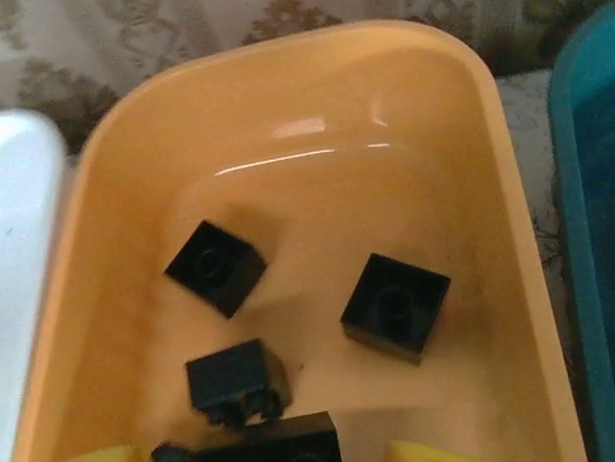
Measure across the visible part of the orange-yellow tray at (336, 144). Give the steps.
Physical span ≈ 16.5 cm
Edges: (59, 245), (536, 256)
Span in pixels = √((536 − 59)² + (256 − 245)²) = 477 px
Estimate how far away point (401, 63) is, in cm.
20.0
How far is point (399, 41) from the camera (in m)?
0.195
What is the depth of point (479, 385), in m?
0.185
